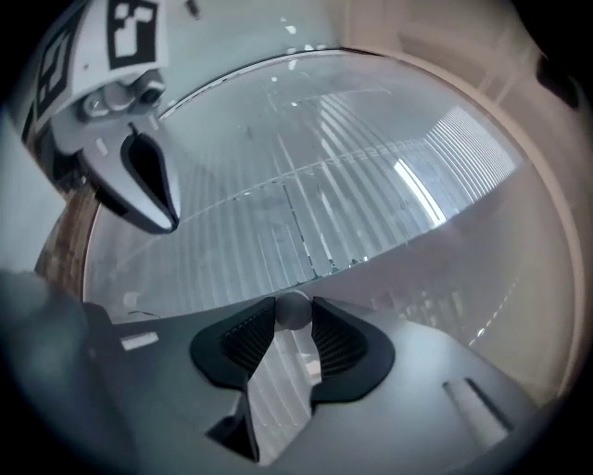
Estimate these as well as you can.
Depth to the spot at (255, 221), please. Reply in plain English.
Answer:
The distance between the camera and the spot at (255, 221) comes out to 0.168 m.
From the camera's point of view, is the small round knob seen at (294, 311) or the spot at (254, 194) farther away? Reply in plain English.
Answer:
When the spot at (254, 194) and the small round knob seen at (294, 311) are compared by camera distance, the farther is the spot at (254, 194).
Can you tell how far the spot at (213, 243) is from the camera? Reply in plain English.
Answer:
The distance from the camera to the spot at (213, 243) is 0.167 m.
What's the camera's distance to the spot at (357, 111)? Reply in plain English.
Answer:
The spot at (357, 111) has a depth from the camera of 0.229 m.
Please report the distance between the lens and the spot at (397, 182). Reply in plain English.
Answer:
The spot at (397, 182) sits 0.160 m from the camera.
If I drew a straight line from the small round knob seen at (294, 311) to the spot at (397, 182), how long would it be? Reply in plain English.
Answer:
distance from the small round knob seen at (294, 311) to the spot at (397, 182) is roughly 0.200 m
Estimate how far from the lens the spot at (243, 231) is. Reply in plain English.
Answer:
The spot at (243, 231) is at a depth of 0.165 m.
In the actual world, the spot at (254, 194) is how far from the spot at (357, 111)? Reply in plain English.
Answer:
As the crow flies, the spot at (254, 194) to the spot at (357, 111) is 0.284 m.
